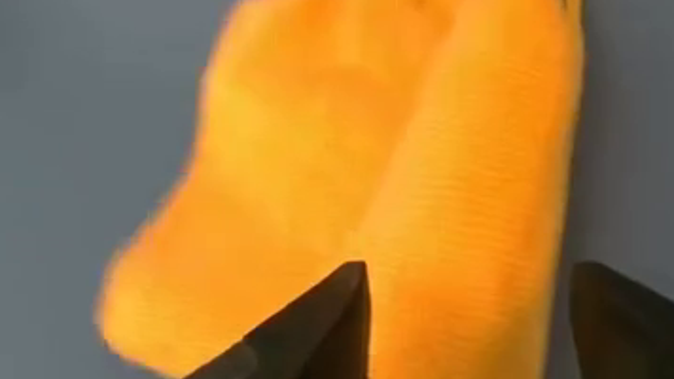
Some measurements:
For this photo, is point 254,342 or point 464,171 closer to the camera?
(a) point 464,171
(b) point 254,342
b
Not the pixel distance, the real one: how far is point 464,171 from point 127,72?
(a) 20.1cm
(b) 10.7cm
(c) 37.8cm
(d) 71.2cm
a
What depth would a depth sensor at the camera report for point 309,332?
(a) 5.2cm
(b) 7.9cm
(c) 3.4cm
b
depth of point 515,218
(a) 8.7cm
(b) 12.8cm
(c) 18.8cm
(d) 27.7cm
b
Determine whether point 470,273 is positioned at a distance of less than 6cm from the camera.
(a) No
(b) Yes
a
What is the true 3D distance from point 470,273 to point 515,218 in cm?
1.6cm
